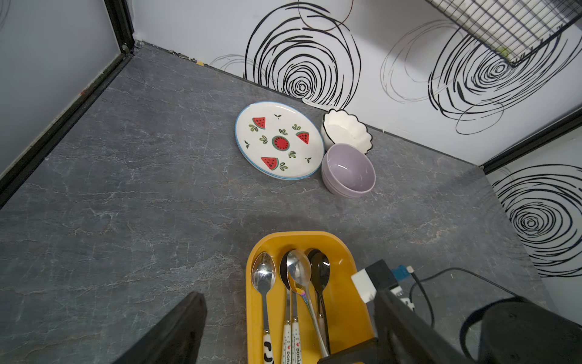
(1) How far apart are the fingertips and the spoon seen at <263, 267>? Use m. A rough figure will do.
Solution: 0.22
